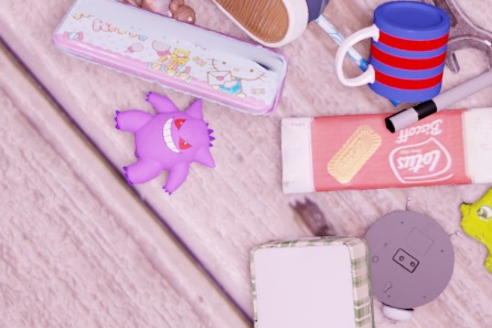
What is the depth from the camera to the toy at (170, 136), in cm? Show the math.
Edges: (167, 96), (167, 193)
Actual span across the line of sight ~ 9.6 cm
Span in the image = 193 - 96 = 97 px
Focal length ~ 1010 px
Depth = focal length * actual span / span in the image = 1010 * 9.6 / 97 = 100.0 cm
